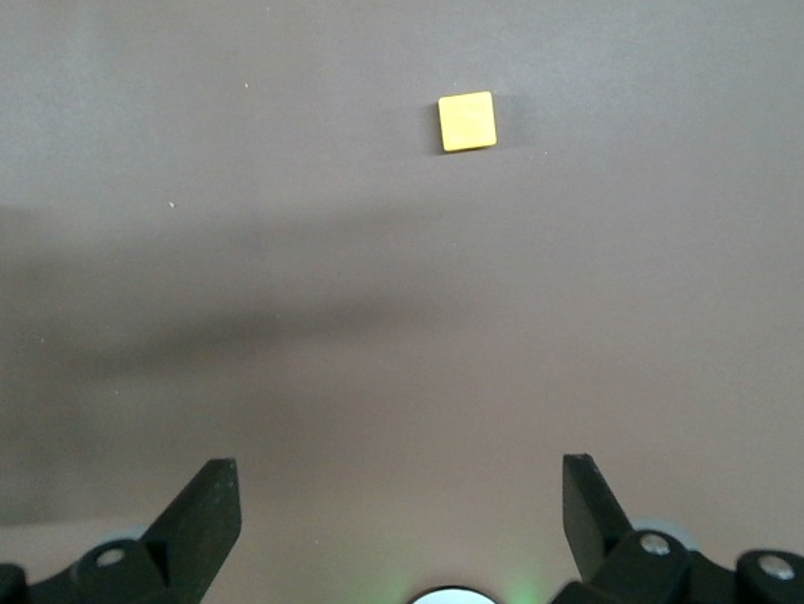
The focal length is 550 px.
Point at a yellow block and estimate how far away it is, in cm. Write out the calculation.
Pixel: (467, 113)
Edges: (463, 94), (471, 149)
Size in pixels = √((471 − 463)² + (149 − 94)²) = 56 px
Real size ≈ 5.2 cm
Depth = focal length × real size ÷ size in pixels = 550 × 5.2 ÷ 56 = 51.1 cm
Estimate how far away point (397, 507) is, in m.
0.670
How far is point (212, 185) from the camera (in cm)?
58.6
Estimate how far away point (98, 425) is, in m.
0.654
